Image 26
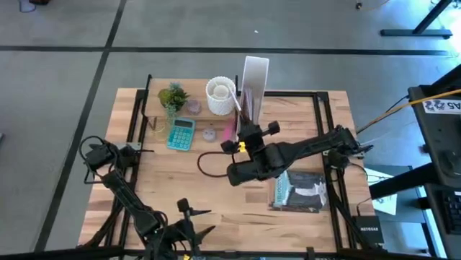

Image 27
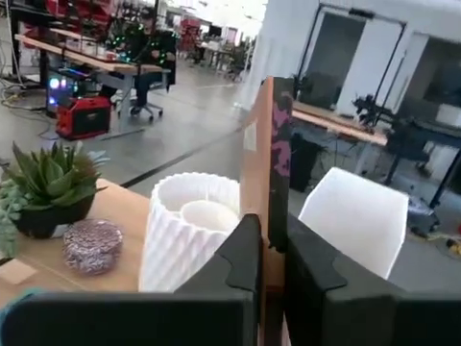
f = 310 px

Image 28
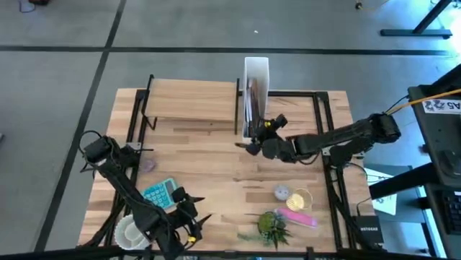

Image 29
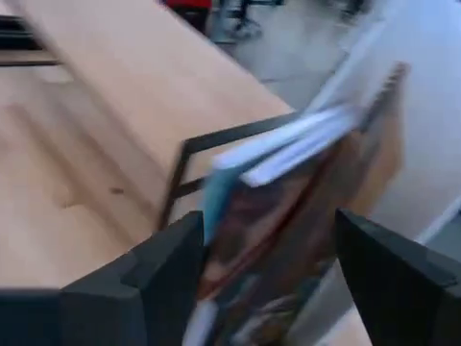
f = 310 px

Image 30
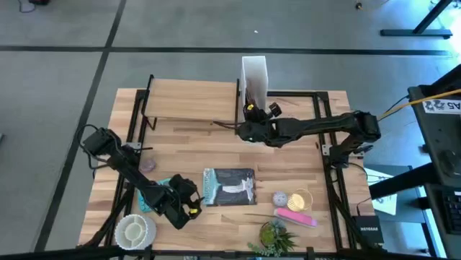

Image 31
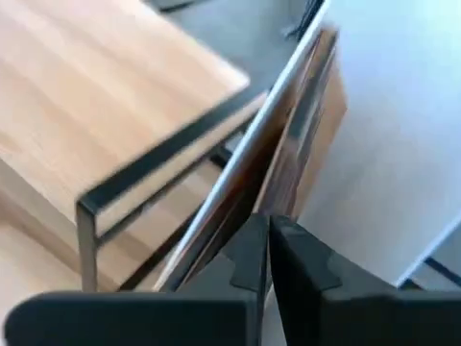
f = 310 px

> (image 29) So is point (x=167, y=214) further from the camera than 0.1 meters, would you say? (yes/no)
yes
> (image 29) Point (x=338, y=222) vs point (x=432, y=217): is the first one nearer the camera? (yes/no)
yes
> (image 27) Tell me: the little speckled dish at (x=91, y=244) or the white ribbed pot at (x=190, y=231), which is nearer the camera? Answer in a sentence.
Weighing the little speckled dish at (x=91, y=244) against the white ribbed pot at (x=190, y=231) for camera distance, the nearer is the white ribbed pot.
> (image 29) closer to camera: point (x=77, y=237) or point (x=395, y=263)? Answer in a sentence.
Comparing point (x=77, y=237) and point (x=395, y=263), the smaller distance from the camera belongs to point (x=395, y=263).
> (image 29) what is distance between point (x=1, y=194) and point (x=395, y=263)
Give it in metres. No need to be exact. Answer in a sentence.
The distance separating point (x=1, y=194) and point (x=395, y=263) is roughly 0.4 meters.
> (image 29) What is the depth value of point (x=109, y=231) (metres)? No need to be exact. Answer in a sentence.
Point (x=109, y=231) lies at roughly 0.3 meters from the camera.
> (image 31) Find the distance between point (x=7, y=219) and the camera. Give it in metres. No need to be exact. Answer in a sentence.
Measured from the camera, point (x=7, y=219) is 0.3 meters away.
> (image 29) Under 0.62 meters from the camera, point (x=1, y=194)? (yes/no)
yes
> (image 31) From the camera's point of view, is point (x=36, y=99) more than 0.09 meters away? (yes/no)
yes
